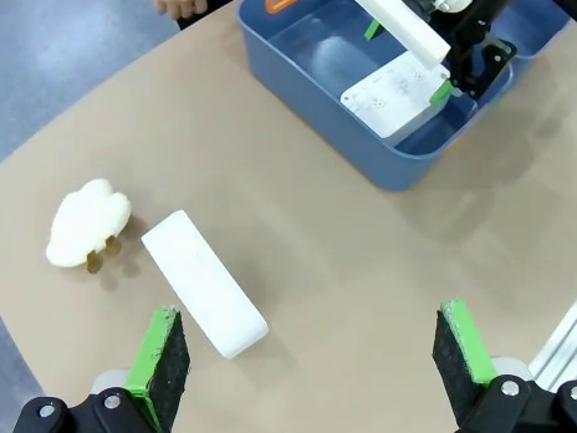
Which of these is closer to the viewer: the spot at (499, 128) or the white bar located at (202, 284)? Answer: The white bar located at (202, 284)
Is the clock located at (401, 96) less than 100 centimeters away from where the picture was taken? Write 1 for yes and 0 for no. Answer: 1
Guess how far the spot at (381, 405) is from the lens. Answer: 40.8 centimeters
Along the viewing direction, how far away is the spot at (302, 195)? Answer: 48.4 centimeters
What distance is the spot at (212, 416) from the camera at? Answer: 40.3 centimeters
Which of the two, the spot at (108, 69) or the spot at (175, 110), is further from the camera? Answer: The spot at (108, 69)
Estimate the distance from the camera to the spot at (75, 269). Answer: 45.2 centimeters
